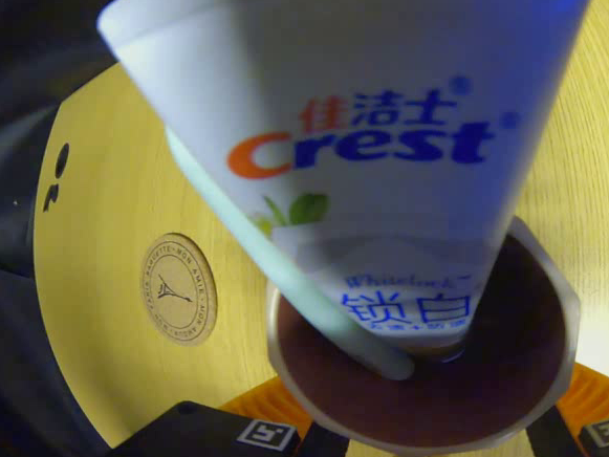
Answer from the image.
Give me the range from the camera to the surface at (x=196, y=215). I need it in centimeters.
23.5 cm
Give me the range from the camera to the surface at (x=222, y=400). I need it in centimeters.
22.2 cm
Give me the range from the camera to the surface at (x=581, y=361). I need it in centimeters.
11.8 cm
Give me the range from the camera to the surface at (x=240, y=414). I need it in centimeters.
8.6 cm
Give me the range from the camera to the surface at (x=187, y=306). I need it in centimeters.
23.6 cm
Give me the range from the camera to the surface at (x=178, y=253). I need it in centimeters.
24.1 cm
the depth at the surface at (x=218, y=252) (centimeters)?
22.2 cm
